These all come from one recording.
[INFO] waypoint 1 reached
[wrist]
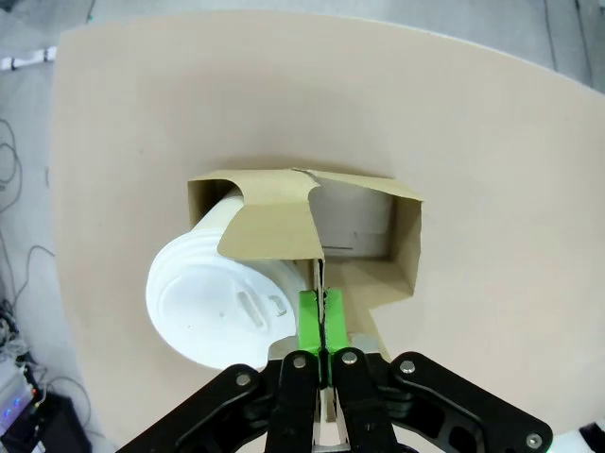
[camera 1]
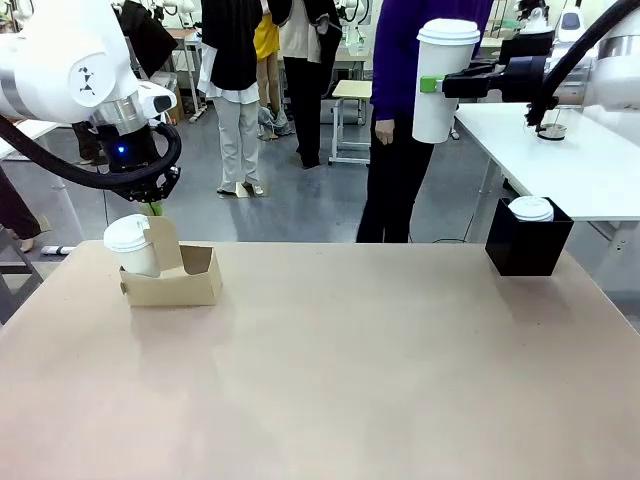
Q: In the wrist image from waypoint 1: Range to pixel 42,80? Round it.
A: 113 centimeters.
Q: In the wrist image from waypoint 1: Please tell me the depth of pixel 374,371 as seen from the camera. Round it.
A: 10 centimeters.
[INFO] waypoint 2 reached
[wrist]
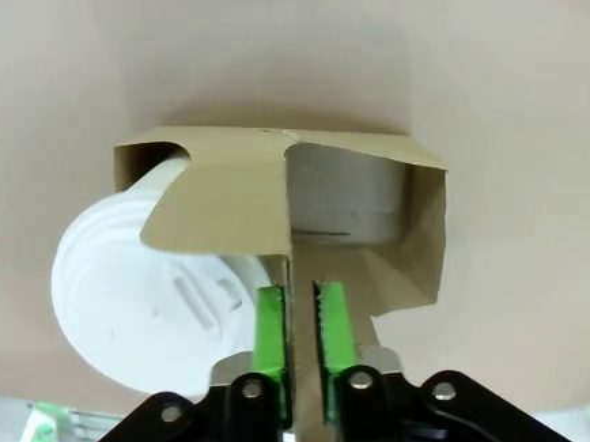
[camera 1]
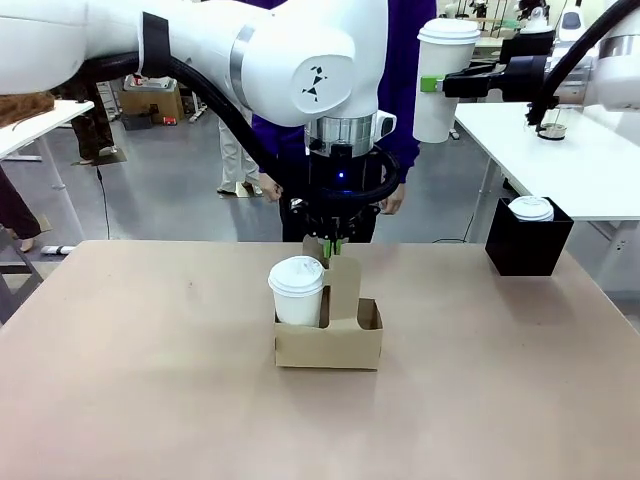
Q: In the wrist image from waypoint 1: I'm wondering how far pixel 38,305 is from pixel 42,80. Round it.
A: 112 centimeters.
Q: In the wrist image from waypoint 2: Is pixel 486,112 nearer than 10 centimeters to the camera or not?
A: No.
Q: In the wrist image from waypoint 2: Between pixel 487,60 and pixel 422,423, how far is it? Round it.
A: 28 centimeters.
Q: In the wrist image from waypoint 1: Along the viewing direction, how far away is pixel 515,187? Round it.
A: 34 centimeters.
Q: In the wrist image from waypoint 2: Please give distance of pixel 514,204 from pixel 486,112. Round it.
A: 8 centimeters.
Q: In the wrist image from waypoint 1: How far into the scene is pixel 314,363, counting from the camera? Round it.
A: 10 centimeters.
